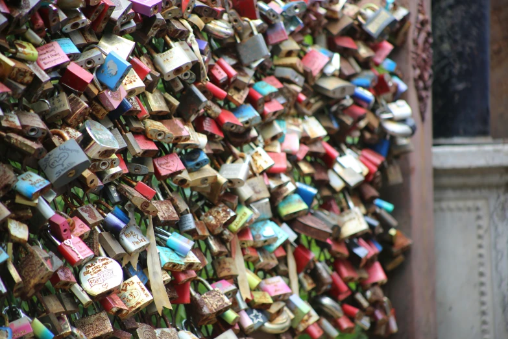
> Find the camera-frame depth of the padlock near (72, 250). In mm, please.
929
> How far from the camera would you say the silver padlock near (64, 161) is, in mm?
911
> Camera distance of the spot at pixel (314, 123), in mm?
1345
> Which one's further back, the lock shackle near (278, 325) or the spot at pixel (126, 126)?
lock shackle near (278, 325)
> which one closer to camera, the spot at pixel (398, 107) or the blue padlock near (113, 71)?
blue padlock near (113, 71)
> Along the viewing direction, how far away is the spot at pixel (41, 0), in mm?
907
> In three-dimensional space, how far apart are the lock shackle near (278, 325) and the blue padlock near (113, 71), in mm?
446
